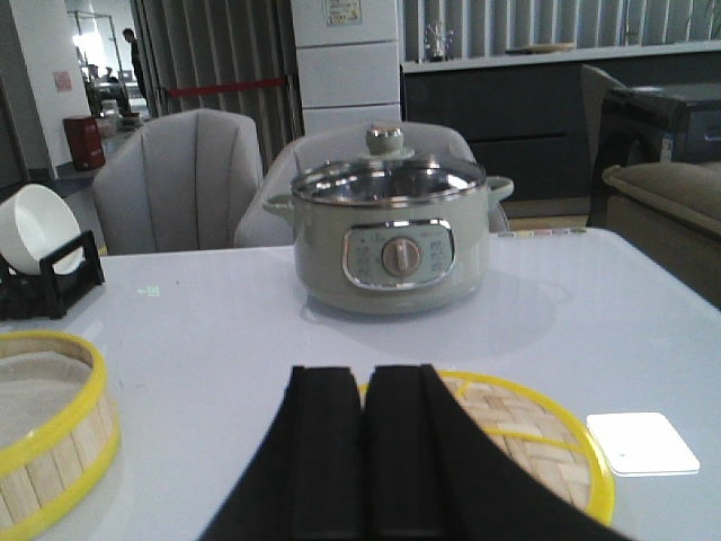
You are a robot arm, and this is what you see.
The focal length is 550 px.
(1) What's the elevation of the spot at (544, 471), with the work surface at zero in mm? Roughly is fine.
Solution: around 33 millimetres
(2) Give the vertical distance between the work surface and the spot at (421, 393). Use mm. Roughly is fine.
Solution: around 236 millimetres
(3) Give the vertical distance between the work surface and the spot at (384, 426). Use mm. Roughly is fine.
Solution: around 237 millimetres
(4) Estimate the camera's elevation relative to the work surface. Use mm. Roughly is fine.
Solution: around 297 millimetres
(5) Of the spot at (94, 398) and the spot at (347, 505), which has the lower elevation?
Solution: the spot at (94, 398)
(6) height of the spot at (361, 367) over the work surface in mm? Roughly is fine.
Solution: around 0 millimetres
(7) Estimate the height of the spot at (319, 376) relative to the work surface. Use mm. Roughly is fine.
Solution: around 239 millimetres
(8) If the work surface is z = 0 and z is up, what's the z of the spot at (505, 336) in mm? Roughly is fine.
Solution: around 0 millimetres
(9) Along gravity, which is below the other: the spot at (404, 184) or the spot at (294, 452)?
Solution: the spot at (404, 184)
